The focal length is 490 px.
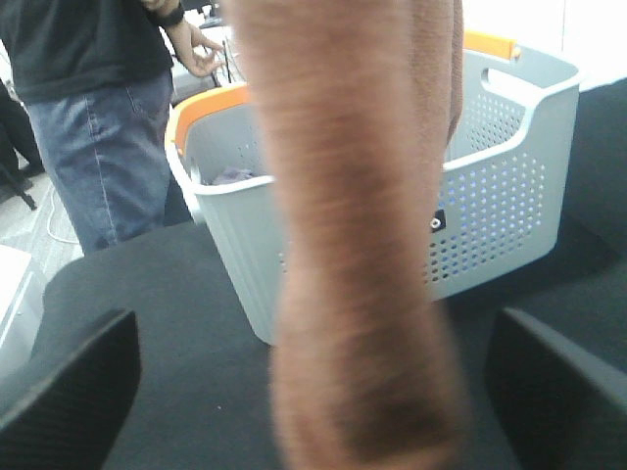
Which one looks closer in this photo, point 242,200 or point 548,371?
point 548,371

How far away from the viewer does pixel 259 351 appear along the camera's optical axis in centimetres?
41.0

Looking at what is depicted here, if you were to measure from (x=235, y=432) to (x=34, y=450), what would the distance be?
30.4 centimetres

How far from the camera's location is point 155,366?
42.0cm

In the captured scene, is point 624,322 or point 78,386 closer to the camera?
point 78,386

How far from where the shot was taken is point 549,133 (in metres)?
0.347

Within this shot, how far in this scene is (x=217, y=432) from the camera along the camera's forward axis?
14.16 inches

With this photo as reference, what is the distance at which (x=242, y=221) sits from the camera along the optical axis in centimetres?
32.5

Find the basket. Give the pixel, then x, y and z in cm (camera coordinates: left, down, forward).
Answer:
(509, 196), at (-14.6, -1.6, 36.8)

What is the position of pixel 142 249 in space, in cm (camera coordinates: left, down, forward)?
(19.3, 3.5, 55.5)

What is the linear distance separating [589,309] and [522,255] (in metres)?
0.063

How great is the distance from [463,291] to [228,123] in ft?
1.004

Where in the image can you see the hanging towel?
(358, 245)

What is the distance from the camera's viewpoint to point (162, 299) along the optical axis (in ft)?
1.589

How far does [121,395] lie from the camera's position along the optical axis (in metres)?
0.109

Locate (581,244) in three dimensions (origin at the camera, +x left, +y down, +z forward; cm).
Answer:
(-23.5, 2.3, 43.4)

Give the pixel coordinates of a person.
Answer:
(98,88)

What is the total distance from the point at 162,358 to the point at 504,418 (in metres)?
0.365

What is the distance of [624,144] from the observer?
53.3 cm

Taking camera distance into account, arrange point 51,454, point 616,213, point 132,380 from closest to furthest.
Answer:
point 51,454, point 132,380, point 616,213
